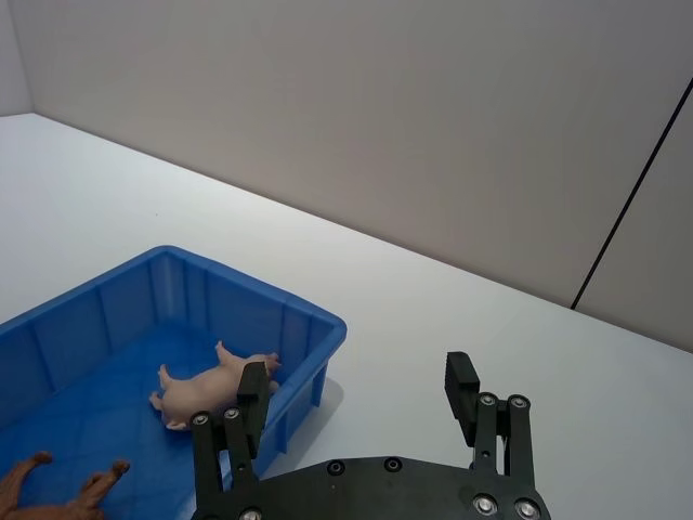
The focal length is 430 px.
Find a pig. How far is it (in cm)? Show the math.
Pixel: (210, 390)
Endpoints: (153, 406), (265, 355)
Size in pixels = sqrt((265 - 153)**2 + (406 - 355)**2) = 123 px
True size ~ 8.6 cm
Distance = focal length * true size / size in pixels = 430 * 8.6 / 123 = 30.1 cm
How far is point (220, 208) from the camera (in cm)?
57.1
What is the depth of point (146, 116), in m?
0.675
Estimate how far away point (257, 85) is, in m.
0.562
